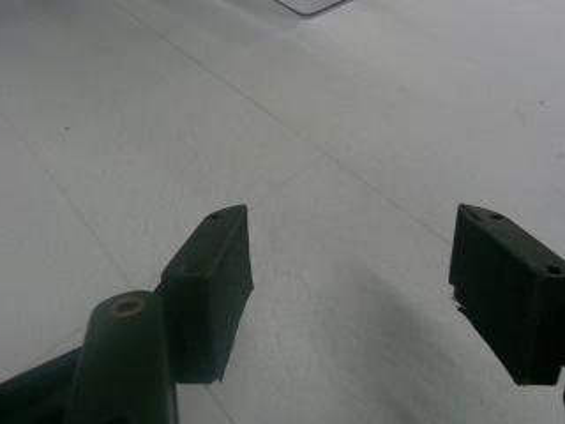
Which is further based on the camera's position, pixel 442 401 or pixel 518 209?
pixel 518 209

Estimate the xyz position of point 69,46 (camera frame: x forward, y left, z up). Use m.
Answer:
(0.234, 0.123, 0.096)

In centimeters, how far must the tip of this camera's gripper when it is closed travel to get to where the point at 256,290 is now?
4.2

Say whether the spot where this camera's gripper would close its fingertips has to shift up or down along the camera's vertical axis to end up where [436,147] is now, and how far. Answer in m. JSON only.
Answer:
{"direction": "up", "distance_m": 0.036}

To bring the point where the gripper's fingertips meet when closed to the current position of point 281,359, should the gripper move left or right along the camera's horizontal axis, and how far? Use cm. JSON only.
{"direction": "left", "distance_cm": 1.9}

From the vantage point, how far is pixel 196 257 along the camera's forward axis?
7.5cm

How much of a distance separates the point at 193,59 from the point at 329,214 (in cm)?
12.9

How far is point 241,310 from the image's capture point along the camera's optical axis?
9.3 centimetres

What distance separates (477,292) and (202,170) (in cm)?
12.2

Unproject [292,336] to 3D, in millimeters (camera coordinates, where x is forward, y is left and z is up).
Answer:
(124, -3, -40)

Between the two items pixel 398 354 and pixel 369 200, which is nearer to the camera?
pixel 398 354

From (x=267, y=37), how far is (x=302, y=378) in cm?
19.1

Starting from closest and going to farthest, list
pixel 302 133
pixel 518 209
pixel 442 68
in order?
pixel 518 209, pixel 302 133, pixel 442 68

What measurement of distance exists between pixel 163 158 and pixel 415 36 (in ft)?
0.532

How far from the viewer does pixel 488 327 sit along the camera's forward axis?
0.080 metres

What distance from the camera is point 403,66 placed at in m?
0.205

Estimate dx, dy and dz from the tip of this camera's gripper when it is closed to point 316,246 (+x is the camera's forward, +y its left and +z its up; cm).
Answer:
(3.2, 0.6, -0.6)

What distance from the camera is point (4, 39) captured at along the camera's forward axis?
24.2 cm

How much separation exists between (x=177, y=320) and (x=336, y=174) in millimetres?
107

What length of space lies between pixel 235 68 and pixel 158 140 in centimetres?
6.3

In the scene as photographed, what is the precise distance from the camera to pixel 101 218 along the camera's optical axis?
158 mm

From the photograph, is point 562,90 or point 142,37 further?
point 142,37

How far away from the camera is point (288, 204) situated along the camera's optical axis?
155 millimetres

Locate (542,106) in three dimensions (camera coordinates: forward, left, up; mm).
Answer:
(180, -130, 53)

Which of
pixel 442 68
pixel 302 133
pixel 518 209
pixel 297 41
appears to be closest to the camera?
pixel 518 209

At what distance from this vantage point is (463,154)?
165mm

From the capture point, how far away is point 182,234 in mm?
150
